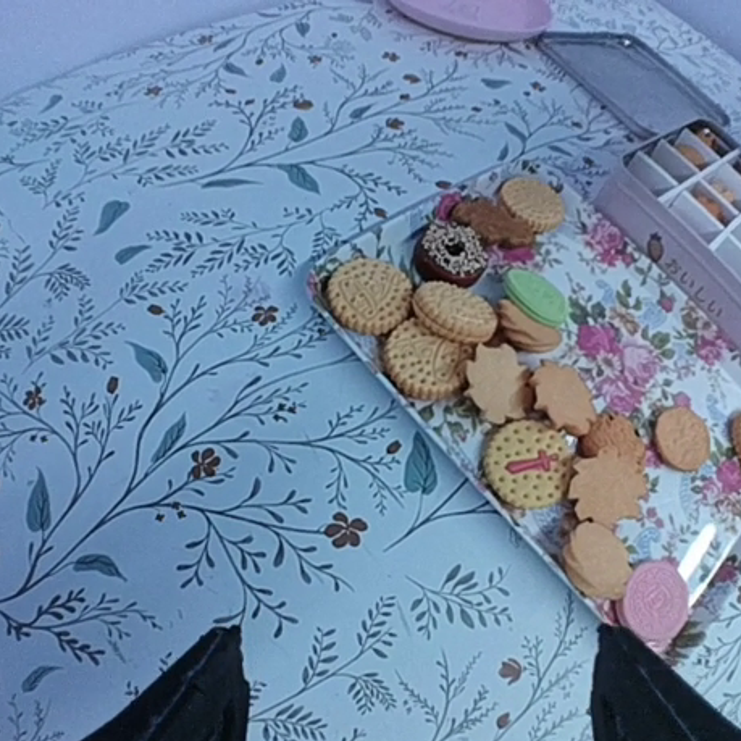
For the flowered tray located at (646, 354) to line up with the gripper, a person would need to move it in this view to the left.
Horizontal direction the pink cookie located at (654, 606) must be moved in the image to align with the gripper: left.
